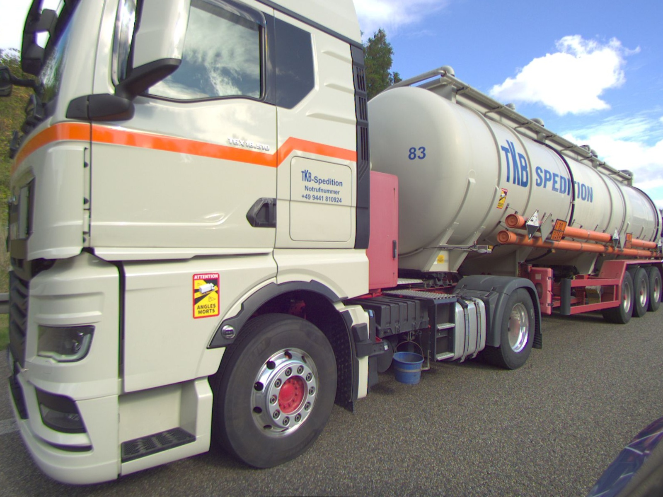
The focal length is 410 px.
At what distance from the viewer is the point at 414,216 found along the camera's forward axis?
4.90m

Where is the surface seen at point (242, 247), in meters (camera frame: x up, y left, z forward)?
(0.00, 0.56, 2.54)

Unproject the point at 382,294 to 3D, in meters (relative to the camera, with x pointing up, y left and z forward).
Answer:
(-0.49, -0.56, 4.61)

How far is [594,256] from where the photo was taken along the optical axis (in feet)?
28.1

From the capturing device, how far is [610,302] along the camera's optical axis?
7.60 metres

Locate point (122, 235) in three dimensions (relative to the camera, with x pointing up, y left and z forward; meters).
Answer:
(0.06, 1.10, 2.10)

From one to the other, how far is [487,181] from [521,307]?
171cm

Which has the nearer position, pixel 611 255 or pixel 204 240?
pixel 204 240

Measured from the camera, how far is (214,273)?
2397 millimetres

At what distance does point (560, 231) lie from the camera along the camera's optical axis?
603 centimetres

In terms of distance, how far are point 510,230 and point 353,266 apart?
3.60 meters

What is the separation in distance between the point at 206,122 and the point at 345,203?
1.21 m

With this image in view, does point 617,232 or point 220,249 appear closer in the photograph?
point 220,249

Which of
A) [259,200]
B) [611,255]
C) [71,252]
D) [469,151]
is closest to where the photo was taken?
[71,252]

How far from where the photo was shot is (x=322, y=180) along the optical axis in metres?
2.99

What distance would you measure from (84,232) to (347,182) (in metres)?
1.84

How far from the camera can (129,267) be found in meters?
2.18

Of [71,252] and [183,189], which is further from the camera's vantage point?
[183,189]

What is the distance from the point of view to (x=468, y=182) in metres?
4.77

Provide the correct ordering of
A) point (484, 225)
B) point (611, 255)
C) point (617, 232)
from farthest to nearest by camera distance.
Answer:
point (611, 255)
point (617, 232)
point (484, 225)

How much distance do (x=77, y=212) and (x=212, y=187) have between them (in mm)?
731

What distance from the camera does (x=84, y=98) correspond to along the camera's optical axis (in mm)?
1963

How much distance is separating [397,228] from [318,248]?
88.7 inches
